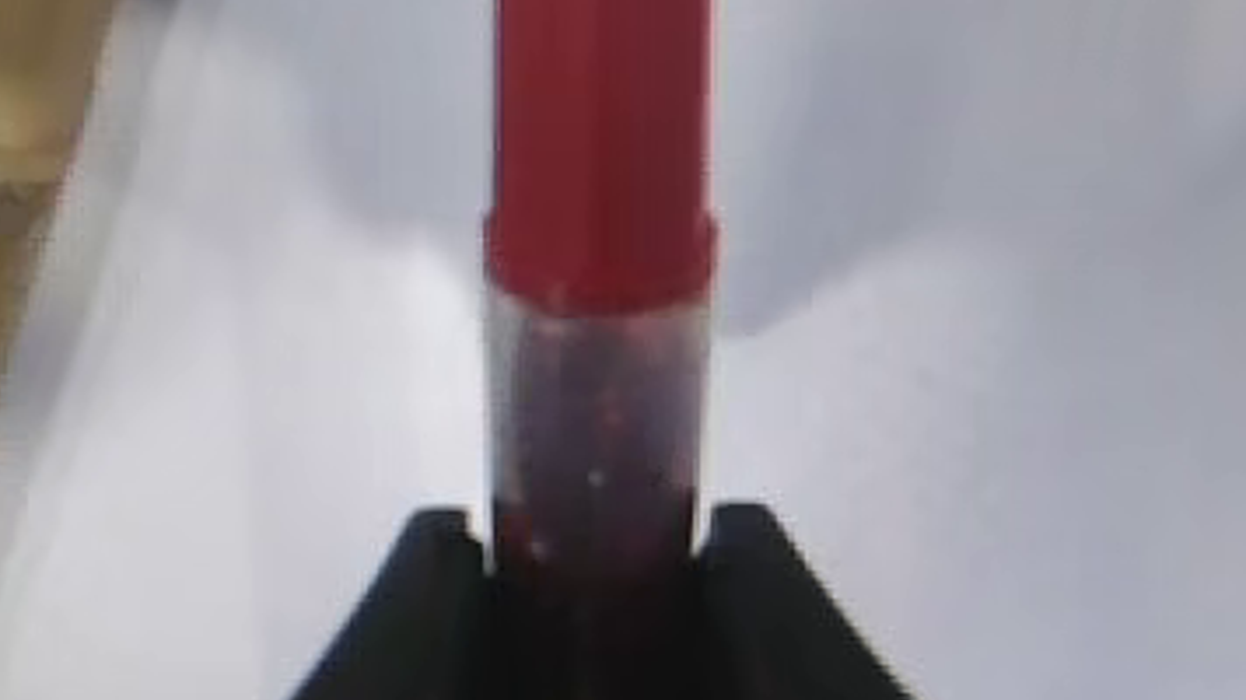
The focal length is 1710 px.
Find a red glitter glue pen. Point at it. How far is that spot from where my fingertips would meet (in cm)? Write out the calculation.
Where the fingertips would meet: pixel (578, 557), depth ~ 12.1 cm
Red glitter glue pen: pixel (600, 229), depth ~ 9.4 cm
Ahead = object depth - fingertip depth = 9.4 - 12.1 = -2.7 cm
Right of the fingertips ~ 0.1 cm
Down from the fingertips ~ -2.4 cm
Total distance = sqrt(ahead**2 + right**2 + down**2) = sqrt((-2.7)**2 + 0.1**2 + (-2.4)**2) = 3.6 cm
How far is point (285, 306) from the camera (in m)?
0.149
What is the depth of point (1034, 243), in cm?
14.6
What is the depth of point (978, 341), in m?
0.149
